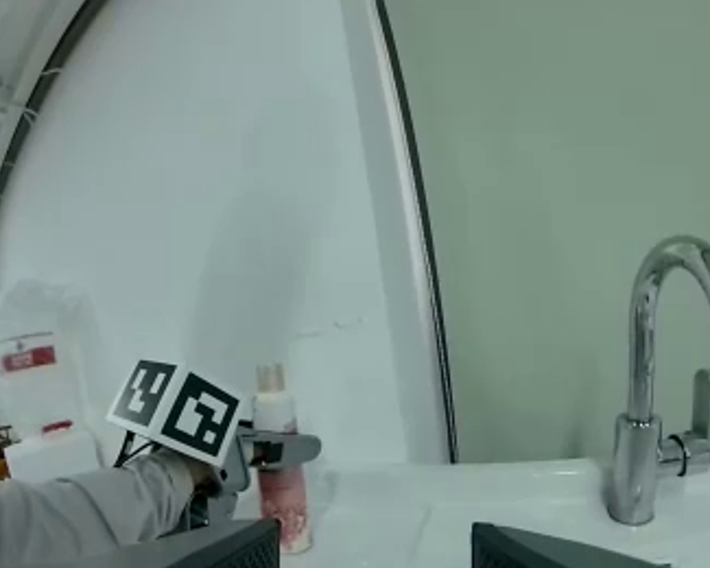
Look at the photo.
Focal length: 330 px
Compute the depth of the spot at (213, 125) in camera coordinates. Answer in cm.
~60.3 cm
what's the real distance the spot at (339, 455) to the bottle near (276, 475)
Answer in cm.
~14.0 cm
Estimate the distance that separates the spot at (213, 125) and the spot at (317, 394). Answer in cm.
~53.0 cm
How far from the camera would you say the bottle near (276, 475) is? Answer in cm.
~29.5 cm
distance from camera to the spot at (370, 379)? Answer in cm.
~40.4 cm
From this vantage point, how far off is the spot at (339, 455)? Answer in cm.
~41.3 cm
